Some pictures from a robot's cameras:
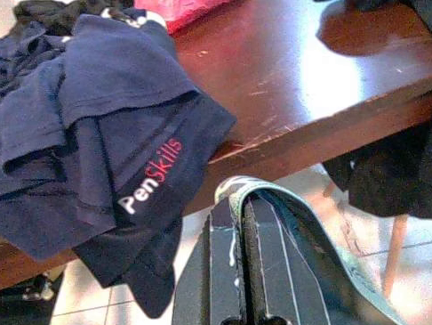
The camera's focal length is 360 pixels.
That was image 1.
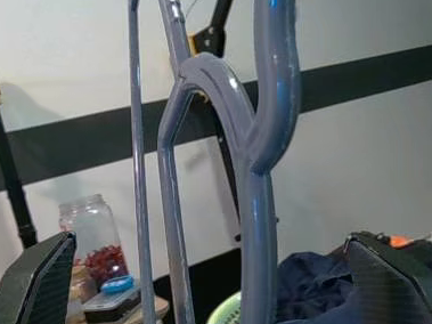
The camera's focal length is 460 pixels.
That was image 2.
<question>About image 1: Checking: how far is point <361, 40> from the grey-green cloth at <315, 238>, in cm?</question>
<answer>40.1cm.</answer>
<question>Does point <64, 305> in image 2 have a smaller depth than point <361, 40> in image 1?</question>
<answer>Yes.</answer>
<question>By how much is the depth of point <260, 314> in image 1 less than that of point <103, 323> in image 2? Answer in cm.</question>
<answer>85.7cm.</answer>
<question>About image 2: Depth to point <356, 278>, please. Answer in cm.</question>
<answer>10.6cm.</answer>
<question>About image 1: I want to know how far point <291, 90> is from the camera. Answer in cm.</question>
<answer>40.4cm.</answer>
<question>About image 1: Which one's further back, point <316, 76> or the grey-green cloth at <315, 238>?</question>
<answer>Point <316, 76>.</answer>
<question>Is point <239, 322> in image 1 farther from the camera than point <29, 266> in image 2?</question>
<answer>No.</answer>
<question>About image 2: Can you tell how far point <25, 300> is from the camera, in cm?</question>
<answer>7.7cm.</answer>
